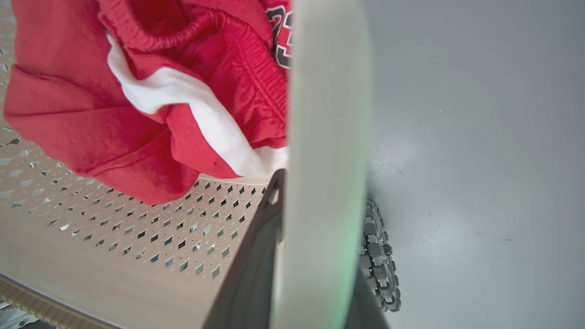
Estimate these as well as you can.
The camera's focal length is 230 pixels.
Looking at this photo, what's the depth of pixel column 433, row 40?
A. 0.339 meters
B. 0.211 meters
A
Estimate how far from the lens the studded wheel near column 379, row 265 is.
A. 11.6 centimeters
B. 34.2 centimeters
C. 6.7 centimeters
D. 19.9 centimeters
B
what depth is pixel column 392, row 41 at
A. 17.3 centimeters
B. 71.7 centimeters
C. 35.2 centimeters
C
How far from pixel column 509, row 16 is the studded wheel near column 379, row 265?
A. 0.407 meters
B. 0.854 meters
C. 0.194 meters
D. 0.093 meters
A
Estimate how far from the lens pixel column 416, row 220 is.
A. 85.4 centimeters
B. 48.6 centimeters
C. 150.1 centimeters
B
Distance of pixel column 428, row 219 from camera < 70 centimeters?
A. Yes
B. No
A
